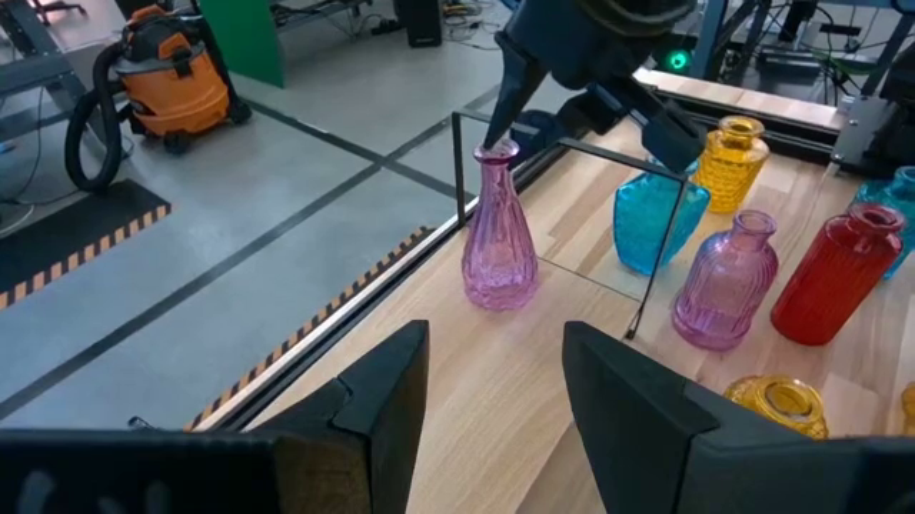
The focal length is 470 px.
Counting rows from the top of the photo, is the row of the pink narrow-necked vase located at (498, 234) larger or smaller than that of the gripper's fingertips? smaller
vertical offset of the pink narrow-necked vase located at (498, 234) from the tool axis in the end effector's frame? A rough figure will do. down: 6 centimeters
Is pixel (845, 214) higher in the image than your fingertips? yes
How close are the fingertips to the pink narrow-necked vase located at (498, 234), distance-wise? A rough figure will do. roughly 28 centimeters
